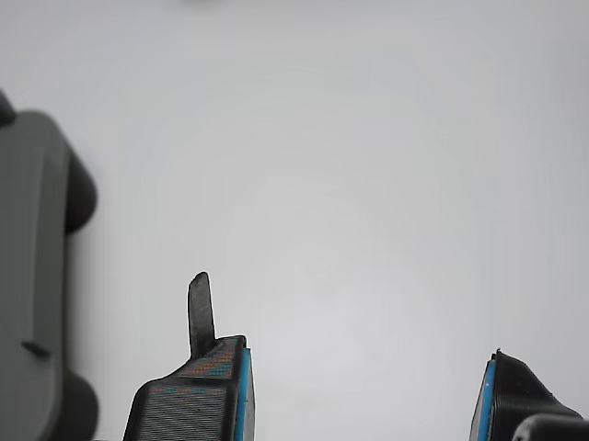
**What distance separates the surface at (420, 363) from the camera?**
Approx. 28.1 centimetres

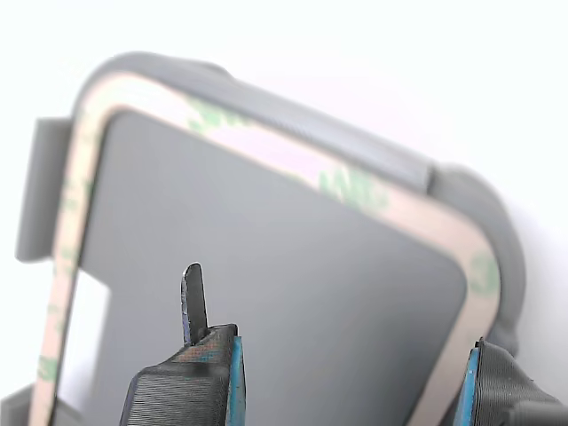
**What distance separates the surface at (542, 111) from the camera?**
Approx. 22.7 centimetres

